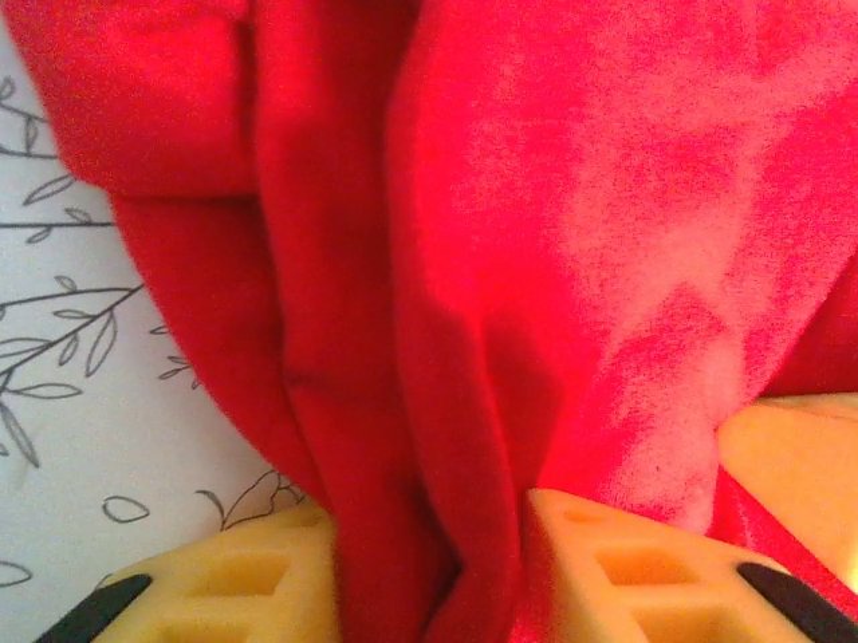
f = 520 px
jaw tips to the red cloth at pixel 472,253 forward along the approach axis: 8 mm.
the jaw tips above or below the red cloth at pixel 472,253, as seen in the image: Below.
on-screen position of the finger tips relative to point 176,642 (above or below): Above.
